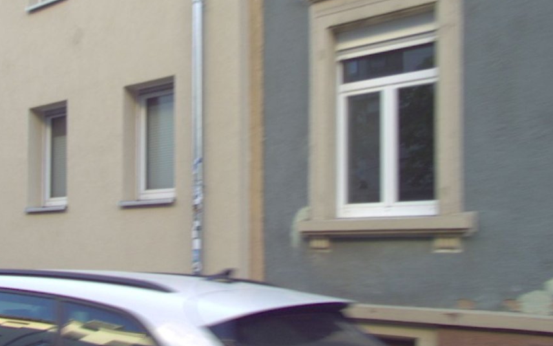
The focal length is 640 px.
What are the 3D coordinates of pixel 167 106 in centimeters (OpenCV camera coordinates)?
(-133, -80, 787)

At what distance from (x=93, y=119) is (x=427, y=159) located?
5102mm

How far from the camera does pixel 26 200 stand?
8465 millimetres

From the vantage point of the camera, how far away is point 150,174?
7.94 m

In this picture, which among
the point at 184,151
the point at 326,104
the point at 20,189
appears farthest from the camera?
the point at 20,189

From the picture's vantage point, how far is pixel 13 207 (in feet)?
28.2

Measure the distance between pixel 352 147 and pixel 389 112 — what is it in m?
0.47

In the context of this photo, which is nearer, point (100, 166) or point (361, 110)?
point (361, 110)

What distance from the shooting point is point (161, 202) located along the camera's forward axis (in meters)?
7.35

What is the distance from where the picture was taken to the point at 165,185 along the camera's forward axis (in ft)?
25.7

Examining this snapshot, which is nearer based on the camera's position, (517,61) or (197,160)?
(517,61)

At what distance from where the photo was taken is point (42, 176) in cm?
868

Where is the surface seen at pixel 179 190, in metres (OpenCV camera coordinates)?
(-1.15, 0.19, 7.60)

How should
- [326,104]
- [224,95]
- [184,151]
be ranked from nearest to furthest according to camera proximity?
[326,104] → [224,95] → [184,151]

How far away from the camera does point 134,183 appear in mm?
7732

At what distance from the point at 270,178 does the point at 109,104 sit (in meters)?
2.37

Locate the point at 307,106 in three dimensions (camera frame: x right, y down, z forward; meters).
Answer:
(0.28, -0.64, 6.74)

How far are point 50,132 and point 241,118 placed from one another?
3.43 meters

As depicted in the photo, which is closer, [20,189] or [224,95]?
[224,95]

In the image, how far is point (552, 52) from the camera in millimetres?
5775

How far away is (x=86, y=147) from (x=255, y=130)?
2366 mm

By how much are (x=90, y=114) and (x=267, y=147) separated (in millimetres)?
2495

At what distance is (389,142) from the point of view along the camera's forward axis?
651 centimetres
